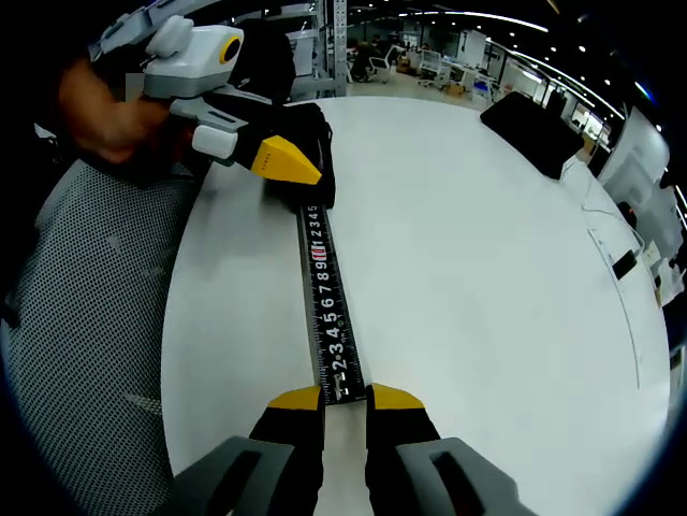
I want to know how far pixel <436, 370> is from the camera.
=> Approx. 12.5 centimeters.
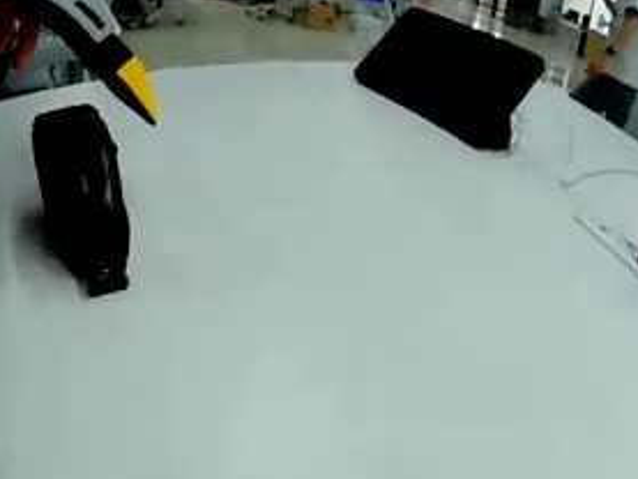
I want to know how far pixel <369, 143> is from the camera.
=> Approx. 42.9 centimeters.
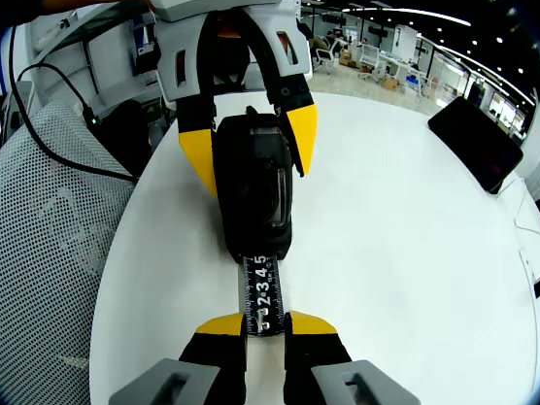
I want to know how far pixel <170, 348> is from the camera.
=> Approx. 9.9 centimeters.
